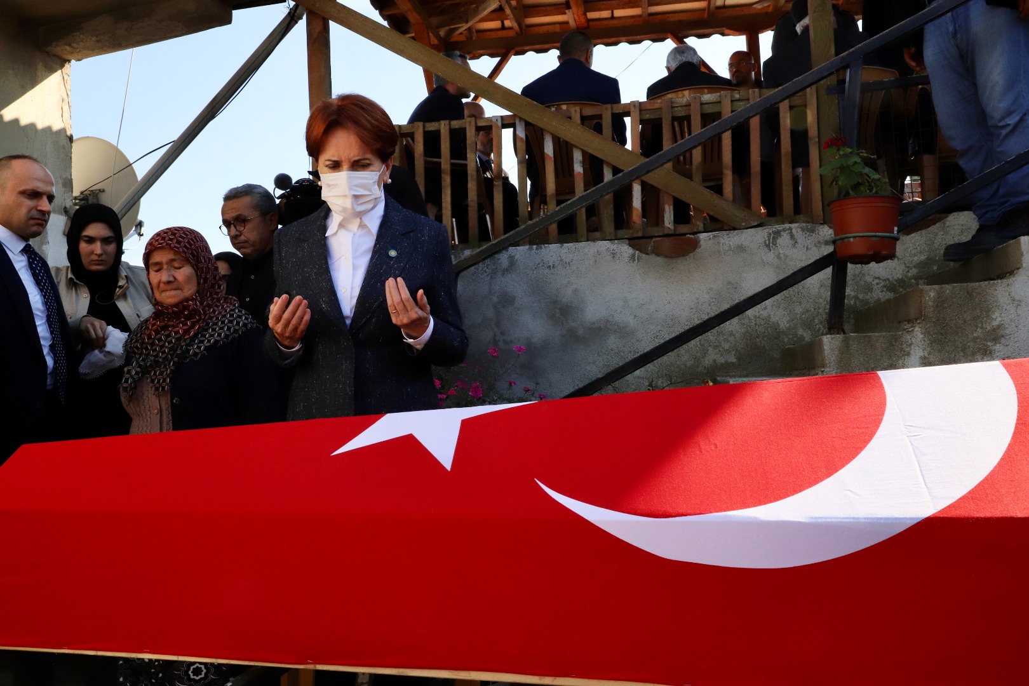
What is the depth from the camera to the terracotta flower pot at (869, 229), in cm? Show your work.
Edge pixels: (831, 215), (899, 215)
Physical size across the view ~ 28.5 cm
Size in pixels = 899 - 831 = 68 px
Focal length ~ 860 px
Depth = focal length * physical size / size in pixels = 860 * 28.5 / 68 = 360.4 cm
